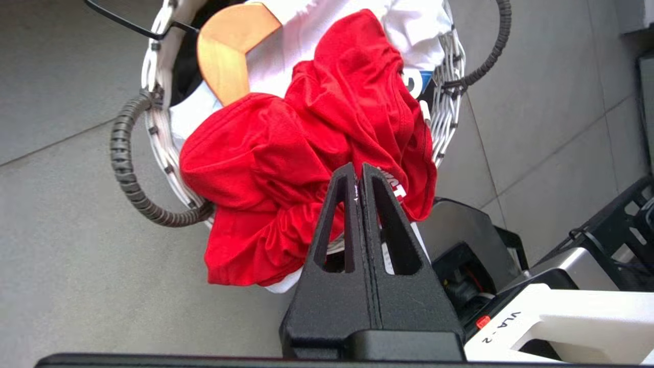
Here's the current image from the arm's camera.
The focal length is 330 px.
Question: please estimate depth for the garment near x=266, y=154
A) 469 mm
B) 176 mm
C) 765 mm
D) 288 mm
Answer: D) 288 mm

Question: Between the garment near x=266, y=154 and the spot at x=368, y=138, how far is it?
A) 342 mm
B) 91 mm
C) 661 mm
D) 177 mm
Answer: B) 91 mm

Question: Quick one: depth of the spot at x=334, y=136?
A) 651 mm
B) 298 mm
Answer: B) 298 mm

